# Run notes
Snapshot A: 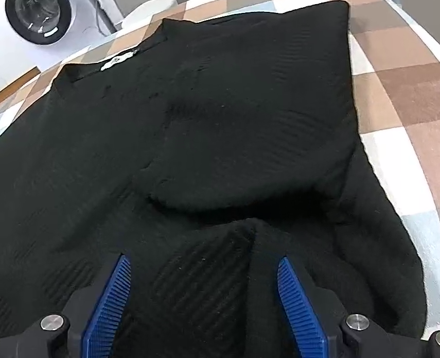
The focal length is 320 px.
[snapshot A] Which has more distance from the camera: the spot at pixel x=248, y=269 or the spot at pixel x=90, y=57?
The spot at pixel x=90, y=57.

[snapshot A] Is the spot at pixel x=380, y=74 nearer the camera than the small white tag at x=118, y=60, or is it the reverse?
The spot at pixel x=380, y=74.

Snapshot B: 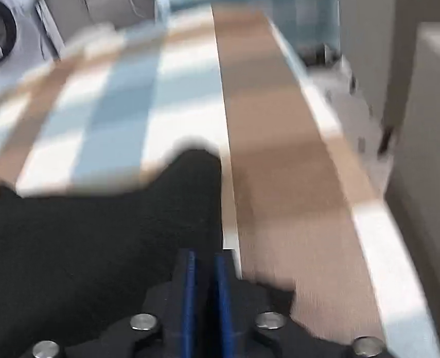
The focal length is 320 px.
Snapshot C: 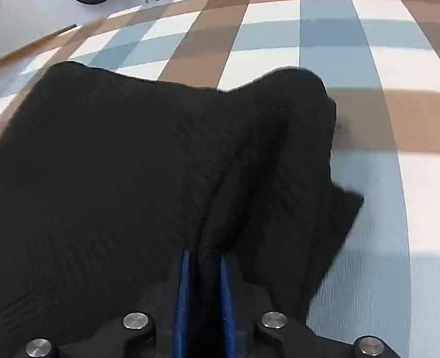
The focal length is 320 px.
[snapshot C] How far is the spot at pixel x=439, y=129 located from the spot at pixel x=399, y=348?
Roughly 142 mm.

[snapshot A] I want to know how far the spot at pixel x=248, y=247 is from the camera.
Roughly 148 mm.

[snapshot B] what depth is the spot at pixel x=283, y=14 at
Roughly 905 mm.

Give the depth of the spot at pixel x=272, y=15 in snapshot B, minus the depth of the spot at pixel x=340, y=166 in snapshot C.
731 mm.

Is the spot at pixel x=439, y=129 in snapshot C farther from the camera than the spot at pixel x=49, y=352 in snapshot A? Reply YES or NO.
YES.

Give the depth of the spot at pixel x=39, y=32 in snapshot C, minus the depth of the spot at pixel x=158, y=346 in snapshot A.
1898 mm.

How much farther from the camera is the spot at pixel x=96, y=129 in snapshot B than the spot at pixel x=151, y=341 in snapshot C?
226 mm.

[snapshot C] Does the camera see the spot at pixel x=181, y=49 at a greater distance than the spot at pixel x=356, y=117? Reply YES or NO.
YES.

